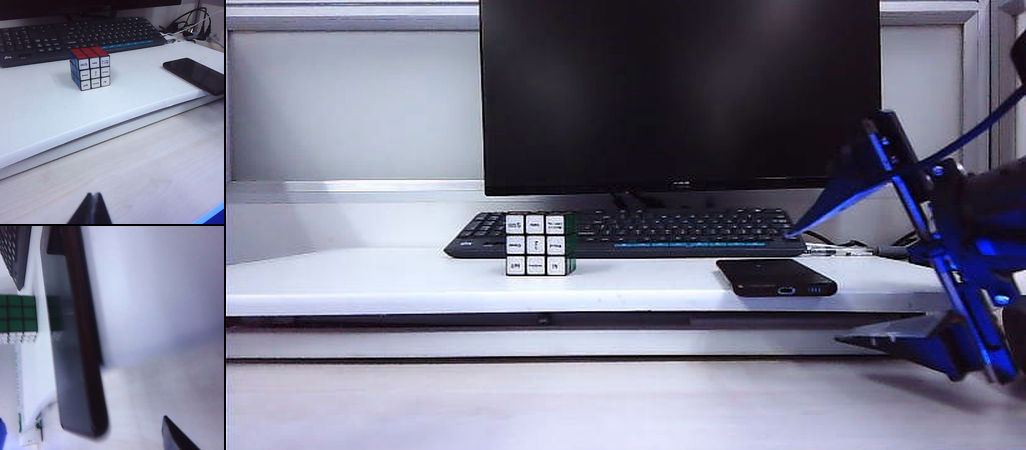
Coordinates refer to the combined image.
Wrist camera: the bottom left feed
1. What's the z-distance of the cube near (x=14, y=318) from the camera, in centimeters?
29.4 centimeters
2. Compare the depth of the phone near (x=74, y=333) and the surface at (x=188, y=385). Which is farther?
the surface at (x=188, y=385)
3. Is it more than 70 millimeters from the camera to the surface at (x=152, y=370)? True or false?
true
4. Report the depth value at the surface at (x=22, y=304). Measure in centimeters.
30.6 centimeters
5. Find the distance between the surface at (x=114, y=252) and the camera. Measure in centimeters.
9.7 centimeters
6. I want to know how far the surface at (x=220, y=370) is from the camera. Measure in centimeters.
11.1 centimeters
